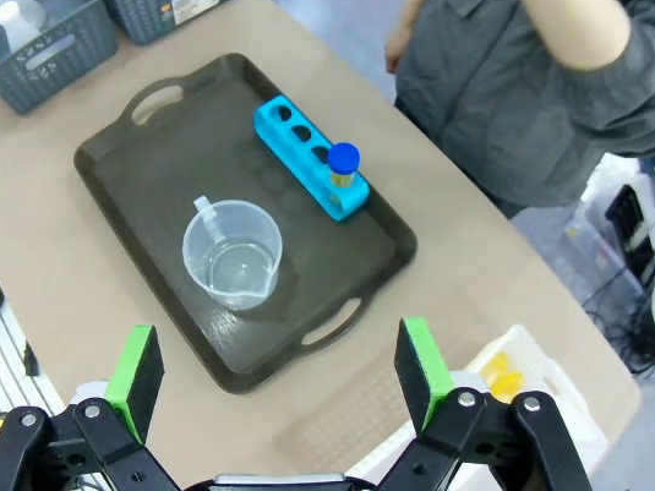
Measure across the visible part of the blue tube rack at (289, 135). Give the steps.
Actual size ≈ 17.5 cm
Edges: (264, 104), (357, 209)
Size in the image = √((357 − 264)² + (209 − 104)²) = 140 px
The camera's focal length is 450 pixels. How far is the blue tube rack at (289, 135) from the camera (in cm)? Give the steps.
Distance = focal length × actual size / size in the image = 450 × 17.5 / 140 = 56.2 cm
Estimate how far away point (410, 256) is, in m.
0.507
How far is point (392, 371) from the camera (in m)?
0.480
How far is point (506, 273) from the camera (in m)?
0.521
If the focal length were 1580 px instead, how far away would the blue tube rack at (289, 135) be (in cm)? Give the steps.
Distance = focal length × actual size / size in the image = 1580 × 17.5 / 140 = 197.5 cm
